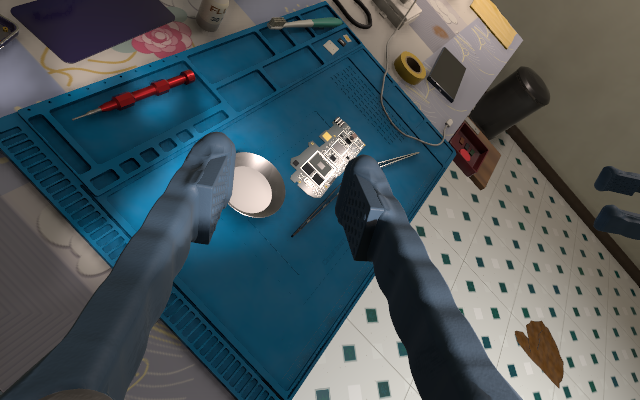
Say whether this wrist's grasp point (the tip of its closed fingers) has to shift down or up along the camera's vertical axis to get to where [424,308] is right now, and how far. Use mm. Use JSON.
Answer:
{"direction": "down", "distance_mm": 39}

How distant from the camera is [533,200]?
231.9 cm

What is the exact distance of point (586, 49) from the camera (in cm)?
208.1

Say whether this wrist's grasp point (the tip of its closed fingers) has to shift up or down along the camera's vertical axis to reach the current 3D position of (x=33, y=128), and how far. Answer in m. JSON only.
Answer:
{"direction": "up", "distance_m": 0.053}

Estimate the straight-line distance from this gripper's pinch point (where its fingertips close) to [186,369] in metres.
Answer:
0.242

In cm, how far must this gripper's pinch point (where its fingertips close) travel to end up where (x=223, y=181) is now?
3.3

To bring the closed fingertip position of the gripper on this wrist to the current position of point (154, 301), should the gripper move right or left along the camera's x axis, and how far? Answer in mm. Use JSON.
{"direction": "left", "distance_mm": 29}

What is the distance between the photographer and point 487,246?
187.2 cm

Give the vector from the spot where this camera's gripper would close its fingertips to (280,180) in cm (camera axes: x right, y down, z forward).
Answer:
(-3.1, -1.3, 28.0)

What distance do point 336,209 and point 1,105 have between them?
342 millimetres

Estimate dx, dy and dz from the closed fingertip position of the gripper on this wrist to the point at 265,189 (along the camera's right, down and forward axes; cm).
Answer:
(-4.8, -0.3, 27.7)

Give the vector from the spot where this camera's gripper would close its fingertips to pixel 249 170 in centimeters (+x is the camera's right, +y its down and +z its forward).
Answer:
(-6.7, -2.4, 27.7)

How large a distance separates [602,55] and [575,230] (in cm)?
102.5

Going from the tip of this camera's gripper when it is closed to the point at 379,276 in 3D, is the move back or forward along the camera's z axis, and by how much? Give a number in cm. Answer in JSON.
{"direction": "back", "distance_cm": 3.7}

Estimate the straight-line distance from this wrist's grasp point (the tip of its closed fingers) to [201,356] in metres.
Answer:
0.236

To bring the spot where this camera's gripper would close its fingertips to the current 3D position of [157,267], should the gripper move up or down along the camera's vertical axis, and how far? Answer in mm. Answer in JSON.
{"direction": "down", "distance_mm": 27}

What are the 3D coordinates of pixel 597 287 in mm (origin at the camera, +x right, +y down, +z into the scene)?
(1604, 506, 2281)

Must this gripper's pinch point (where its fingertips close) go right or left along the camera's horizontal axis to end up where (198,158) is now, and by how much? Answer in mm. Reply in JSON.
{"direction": "left", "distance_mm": 32}

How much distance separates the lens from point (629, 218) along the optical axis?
42.3 cm

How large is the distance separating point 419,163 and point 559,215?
7.253 ft
